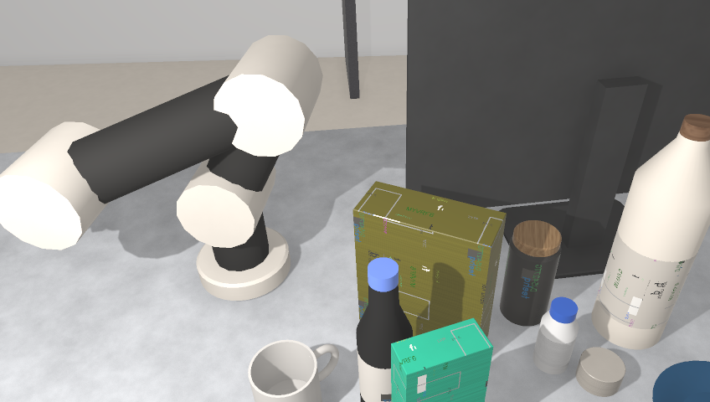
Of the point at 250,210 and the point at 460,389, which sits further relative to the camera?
the point at 250,210

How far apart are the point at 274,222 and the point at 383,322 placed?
453 millimetres

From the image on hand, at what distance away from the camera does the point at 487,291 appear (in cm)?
64.3

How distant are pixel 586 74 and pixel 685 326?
362mm

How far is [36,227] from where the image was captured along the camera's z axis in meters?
0.64

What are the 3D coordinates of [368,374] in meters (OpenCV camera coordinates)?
(0.015, 0.185, 0.597)

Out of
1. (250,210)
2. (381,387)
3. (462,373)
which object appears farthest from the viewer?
(250,210)

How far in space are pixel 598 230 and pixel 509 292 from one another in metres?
0.22

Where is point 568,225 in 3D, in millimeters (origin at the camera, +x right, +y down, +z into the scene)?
(327, 38, 858)

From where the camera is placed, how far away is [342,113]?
2930mm

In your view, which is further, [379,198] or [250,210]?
[250,210]

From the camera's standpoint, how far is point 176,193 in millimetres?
1050

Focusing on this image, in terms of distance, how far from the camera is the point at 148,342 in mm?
770

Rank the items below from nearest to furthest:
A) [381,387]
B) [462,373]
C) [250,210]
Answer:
[462,373], [381,387], [250,210]

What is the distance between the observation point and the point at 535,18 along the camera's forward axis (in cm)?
66.9

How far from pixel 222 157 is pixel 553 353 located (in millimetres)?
475

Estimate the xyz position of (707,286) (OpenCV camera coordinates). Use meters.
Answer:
(0.508, 0.123, 0.806)

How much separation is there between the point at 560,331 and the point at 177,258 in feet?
1.93

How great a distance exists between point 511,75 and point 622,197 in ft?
1.35

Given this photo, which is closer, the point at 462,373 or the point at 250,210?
the point at 462,373

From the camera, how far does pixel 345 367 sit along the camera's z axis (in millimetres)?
723

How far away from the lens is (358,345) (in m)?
0.59

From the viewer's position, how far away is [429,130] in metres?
0.75
